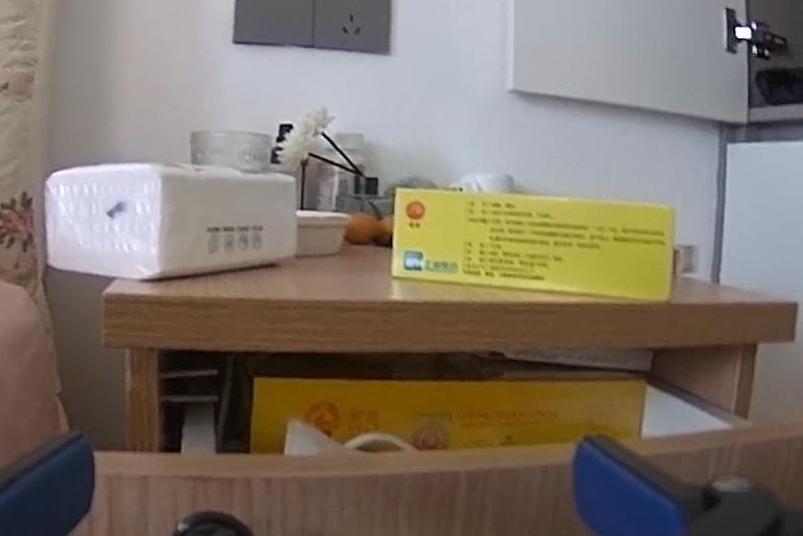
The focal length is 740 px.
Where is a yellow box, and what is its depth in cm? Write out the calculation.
Location: (494, 240)
Endpoints: (394, 232), (673, 254)
Size in pixels = √((673 - 394)² + (254 - 232)²) = 280 px
Actual size ≈ 15.7 cm
Depth = focal length · actual size / size in pixels = 740 · 15.7 / 280 = 41.5 cm
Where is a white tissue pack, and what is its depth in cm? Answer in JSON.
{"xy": [145, 218], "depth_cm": 35.7}
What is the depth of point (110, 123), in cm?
72.9
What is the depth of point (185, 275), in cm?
38.2
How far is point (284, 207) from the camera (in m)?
0.45
